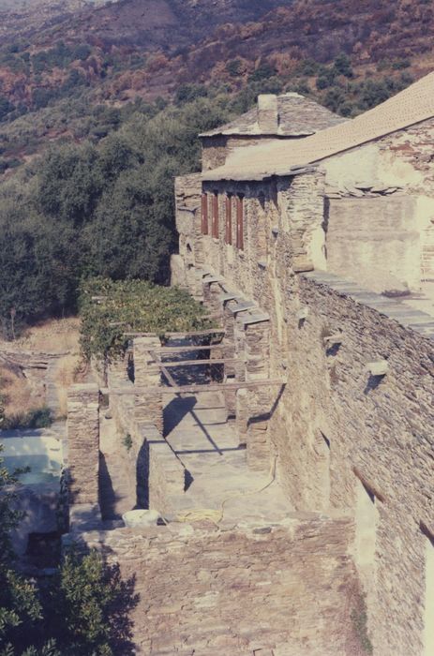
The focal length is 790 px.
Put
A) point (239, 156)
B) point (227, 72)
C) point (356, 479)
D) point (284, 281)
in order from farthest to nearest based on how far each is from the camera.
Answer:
point (227, 72) → point (239, 156) → point (284, 281) → point (356, 479)

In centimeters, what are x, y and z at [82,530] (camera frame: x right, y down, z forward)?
(-177, 265, 1029)

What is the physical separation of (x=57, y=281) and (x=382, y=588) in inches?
762

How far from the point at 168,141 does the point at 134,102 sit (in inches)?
1174

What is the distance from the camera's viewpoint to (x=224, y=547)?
8469 millimetres

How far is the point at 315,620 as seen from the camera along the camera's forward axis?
345 inches

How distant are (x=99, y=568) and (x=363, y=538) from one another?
2852 millimetres

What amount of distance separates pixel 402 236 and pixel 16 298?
16.0 metres

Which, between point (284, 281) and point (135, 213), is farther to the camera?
point (135, 213)

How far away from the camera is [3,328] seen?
2503 cm

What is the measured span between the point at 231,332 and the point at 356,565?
812cm

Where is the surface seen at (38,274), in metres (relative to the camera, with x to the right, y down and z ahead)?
(-5.70, -1.72, 25.16)

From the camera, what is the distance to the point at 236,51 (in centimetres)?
6009

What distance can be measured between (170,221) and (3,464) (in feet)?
46.6

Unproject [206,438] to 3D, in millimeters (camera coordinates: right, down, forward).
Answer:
(-200, 2138, 15266)

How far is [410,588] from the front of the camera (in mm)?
7492

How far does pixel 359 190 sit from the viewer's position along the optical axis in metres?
11.8

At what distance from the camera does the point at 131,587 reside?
8219 millimetres

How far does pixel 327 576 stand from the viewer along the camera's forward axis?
8828mm

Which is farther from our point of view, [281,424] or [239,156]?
[239,156]

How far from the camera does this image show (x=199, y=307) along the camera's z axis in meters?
17.8

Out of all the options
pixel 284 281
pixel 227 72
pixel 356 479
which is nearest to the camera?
pixel 356 479

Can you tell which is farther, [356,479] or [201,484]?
[201,484]
